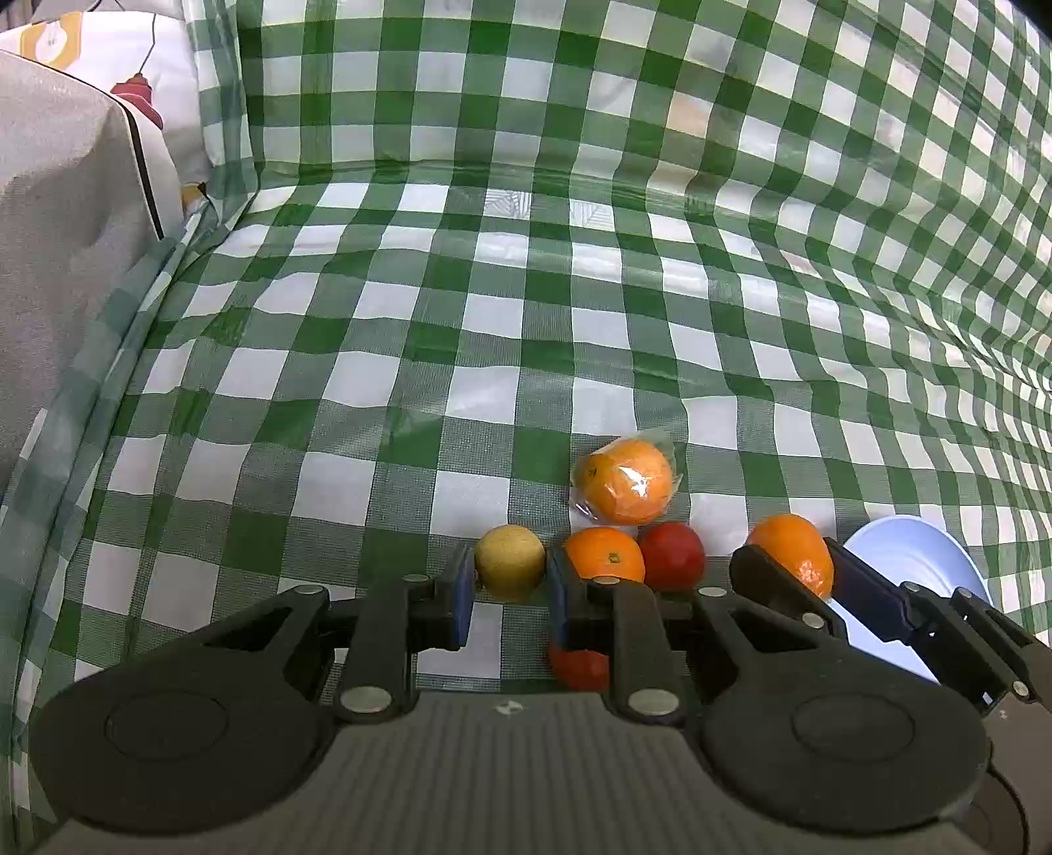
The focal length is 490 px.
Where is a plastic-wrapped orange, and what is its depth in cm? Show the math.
Position in the image: (626, 482)
Edge pixels: (588, 505), (668, 462)
Apparent size = sqrt((668 - 588)**2 + (505 - 462)**2) = 91 px
Physical size ~ 3.9 cm
Depth = focal length * physical size / apparent size = 490 * 3.9 / 91 = 21.0 cm
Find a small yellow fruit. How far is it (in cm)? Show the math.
Position in the image: (509, 553)
Edge pixels: (509, 525), (509, 600)
Apparent size = 600 - 525 = 75 px
Physical size ~ 2.2 cm
Depth = focal length * physical size / apparent size = 490 * 2.2 / 75 = 14.4 cm
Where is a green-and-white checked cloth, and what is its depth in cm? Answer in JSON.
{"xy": [484, 241], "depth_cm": 29.7}
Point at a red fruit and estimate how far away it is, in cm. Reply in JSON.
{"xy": [674, 553], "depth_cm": 19.5}
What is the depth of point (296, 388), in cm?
22.4
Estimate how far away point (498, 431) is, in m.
0.231
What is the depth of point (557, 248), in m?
0.302
